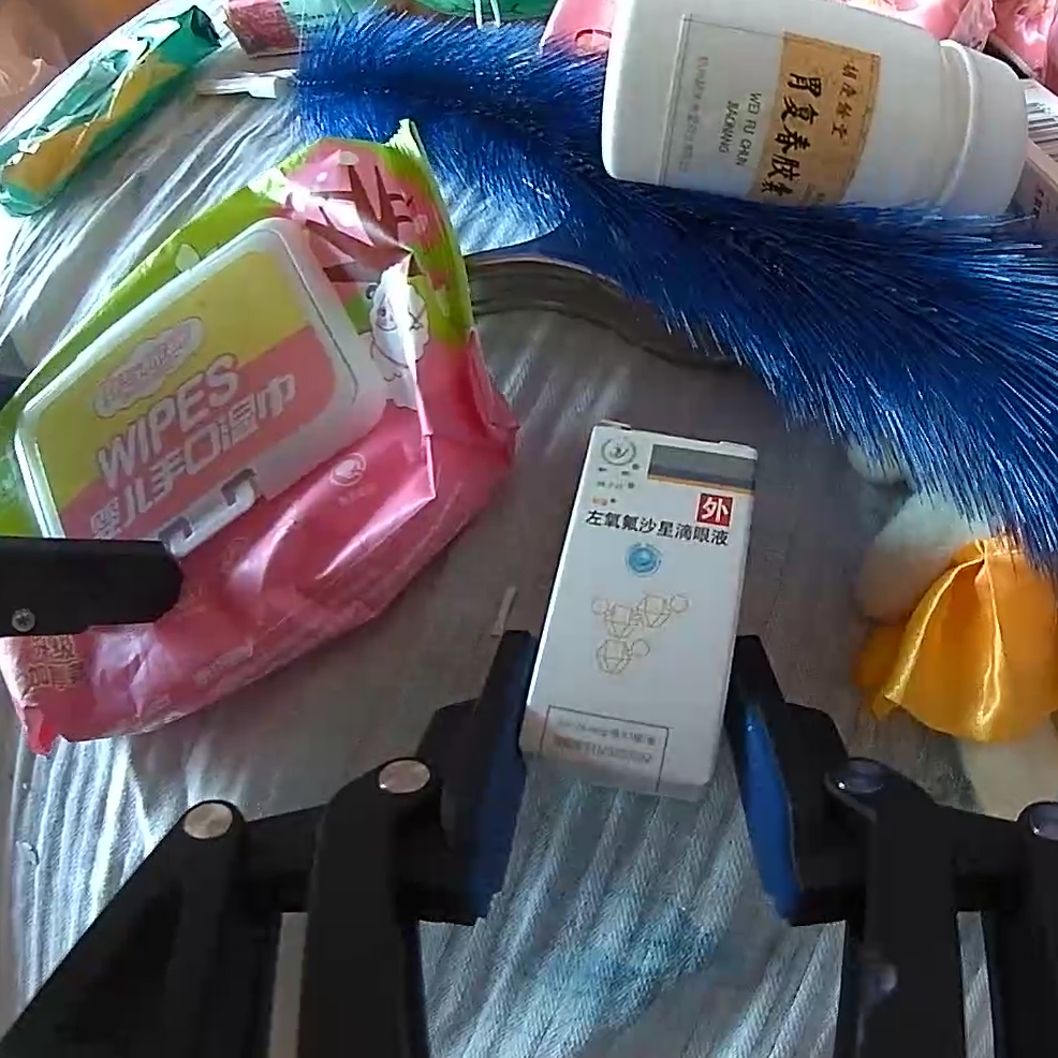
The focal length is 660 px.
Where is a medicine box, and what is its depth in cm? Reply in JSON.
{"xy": [634, 657], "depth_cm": 10.1}
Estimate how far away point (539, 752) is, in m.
0.095
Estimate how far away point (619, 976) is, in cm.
10.6
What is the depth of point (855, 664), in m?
0.132
